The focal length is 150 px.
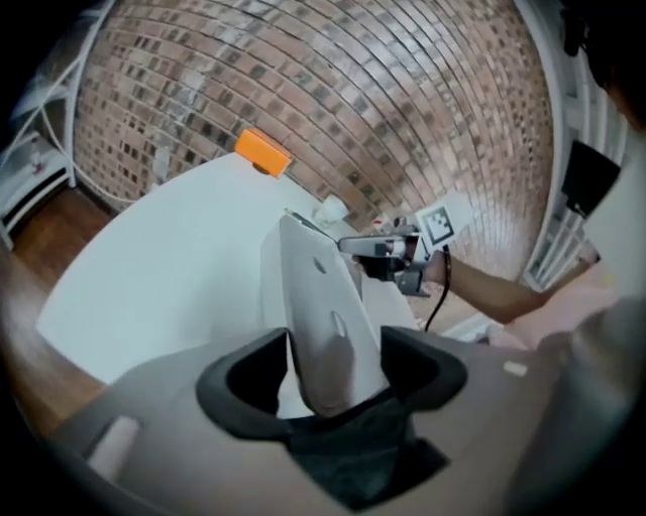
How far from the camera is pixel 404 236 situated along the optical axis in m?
0.221

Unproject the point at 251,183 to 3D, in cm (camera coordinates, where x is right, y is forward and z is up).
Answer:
(-17.7, 31.3, 17.0)

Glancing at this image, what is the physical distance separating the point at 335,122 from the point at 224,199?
421 millimetres

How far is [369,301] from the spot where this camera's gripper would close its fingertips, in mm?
290

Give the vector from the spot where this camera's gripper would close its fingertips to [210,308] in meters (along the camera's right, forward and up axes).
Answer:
(-0.131, 0.021, -0.001)

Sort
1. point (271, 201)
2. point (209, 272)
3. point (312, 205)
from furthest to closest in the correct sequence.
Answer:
point (312, 205) → point (271, 201) → point (209, 272)

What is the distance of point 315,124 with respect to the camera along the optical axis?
39.2 cm

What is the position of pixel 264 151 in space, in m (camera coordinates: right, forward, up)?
(-0.177, 0.360, 0.297)

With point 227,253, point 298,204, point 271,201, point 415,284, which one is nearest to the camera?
point 227,253

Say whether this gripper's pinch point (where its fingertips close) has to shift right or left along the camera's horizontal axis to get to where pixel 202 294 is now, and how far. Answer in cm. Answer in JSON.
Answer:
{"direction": "left", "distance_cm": 14.1}

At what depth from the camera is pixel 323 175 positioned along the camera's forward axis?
51.5 cm

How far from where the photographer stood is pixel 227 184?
25.1 centimetres

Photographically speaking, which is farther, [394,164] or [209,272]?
[394,164]

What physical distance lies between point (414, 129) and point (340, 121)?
0.268 metres

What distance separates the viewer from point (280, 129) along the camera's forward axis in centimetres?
39.1

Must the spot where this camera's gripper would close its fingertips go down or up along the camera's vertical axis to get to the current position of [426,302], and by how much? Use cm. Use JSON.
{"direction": "down", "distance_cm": 41.3}

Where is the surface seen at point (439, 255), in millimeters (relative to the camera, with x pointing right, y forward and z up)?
(203, 241, 2)

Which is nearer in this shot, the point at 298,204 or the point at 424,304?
the point at 298,204

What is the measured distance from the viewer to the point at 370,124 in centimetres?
39.9

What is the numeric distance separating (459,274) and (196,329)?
15.27 inches

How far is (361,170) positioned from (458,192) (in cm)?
33.9

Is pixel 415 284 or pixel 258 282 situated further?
pixel 415 284

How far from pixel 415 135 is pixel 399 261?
51.5 centimetres

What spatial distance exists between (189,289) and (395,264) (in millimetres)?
298

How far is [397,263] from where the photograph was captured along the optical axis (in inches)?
10.17

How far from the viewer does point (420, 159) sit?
482mm

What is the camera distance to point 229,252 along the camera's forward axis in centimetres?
18.5
